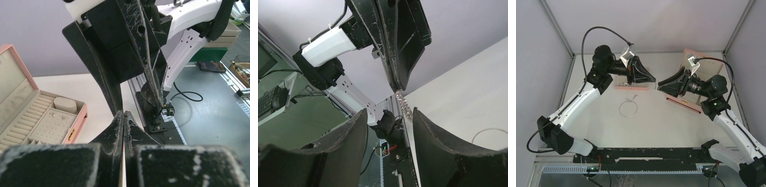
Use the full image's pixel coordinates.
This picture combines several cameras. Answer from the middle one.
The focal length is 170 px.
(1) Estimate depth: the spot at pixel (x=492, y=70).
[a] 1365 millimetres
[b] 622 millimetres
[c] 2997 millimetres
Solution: b
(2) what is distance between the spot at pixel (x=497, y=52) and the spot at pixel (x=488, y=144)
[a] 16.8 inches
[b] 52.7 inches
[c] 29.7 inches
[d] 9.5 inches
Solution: a
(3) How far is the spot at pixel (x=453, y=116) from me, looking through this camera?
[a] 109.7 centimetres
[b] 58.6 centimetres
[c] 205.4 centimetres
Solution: b
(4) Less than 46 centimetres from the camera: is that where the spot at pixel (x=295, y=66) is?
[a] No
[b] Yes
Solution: a
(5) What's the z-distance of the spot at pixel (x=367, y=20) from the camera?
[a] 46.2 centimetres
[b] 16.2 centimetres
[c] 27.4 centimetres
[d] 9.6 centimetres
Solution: b
